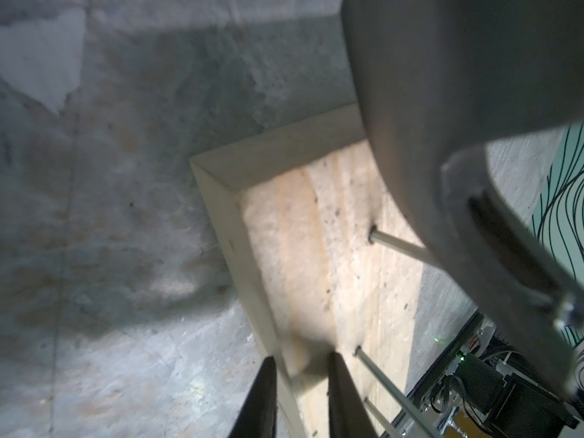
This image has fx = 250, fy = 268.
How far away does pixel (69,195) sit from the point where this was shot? Approximately 5.6 centimetres.
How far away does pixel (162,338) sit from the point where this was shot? Approximately 8.0 centimetres.
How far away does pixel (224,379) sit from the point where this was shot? Approximately 10.3 centimetres.
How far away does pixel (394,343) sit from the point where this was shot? Approximately 12.3 centimetres.
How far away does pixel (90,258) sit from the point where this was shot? Approximately 6.2 centimetres.
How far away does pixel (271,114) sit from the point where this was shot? Approximately 7.5 centimetres.
